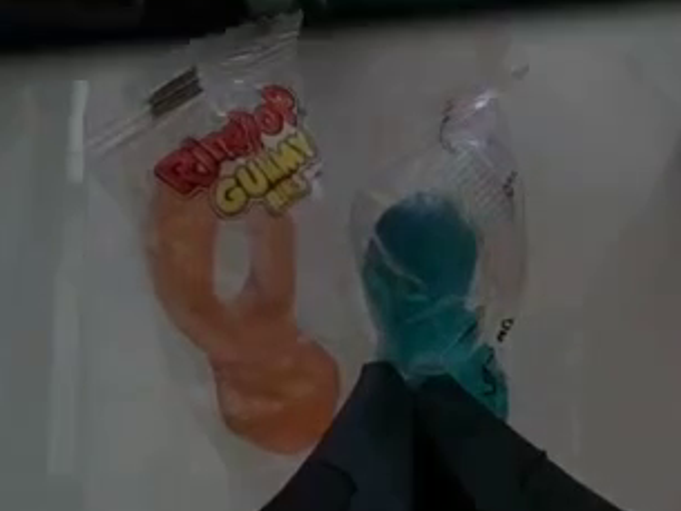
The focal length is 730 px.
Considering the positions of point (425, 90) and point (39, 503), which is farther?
point (425, 90)

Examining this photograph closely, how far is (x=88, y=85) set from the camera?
40.3 cm

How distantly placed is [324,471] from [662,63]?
1.436 feet

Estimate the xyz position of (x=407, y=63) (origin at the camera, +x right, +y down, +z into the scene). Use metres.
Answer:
(0.040, -0.113, 0.430)

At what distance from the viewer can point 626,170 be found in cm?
36.4

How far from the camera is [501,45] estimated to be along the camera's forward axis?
1.469ft

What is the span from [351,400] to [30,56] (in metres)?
0.403

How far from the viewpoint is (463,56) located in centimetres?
43.6

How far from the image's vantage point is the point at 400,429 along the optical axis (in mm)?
81

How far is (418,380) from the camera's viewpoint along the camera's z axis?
9.9 centimetres

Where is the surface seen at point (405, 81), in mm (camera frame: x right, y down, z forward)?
(37, -99, 417)

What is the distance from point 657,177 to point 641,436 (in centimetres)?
15.5

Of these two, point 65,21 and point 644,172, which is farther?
point 65,21

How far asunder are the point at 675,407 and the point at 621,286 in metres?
0.060

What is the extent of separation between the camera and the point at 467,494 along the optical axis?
0.220 ft

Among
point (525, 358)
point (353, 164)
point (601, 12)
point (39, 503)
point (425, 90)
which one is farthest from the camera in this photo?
point (601, 12)

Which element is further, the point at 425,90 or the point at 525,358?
the point at 425,90

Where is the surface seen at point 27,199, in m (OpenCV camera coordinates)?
(-0.145, -0.026, 0.336)

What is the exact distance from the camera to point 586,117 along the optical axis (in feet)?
1.298

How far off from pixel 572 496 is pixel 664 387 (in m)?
0.232

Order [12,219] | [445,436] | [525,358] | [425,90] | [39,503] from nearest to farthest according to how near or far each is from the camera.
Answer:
[445,436] < [39,503] < [525,358] < [12,219] < [425,90]

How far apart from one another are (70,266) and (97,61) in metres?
0.167

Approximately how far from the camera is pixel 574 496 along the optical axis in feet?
0.213
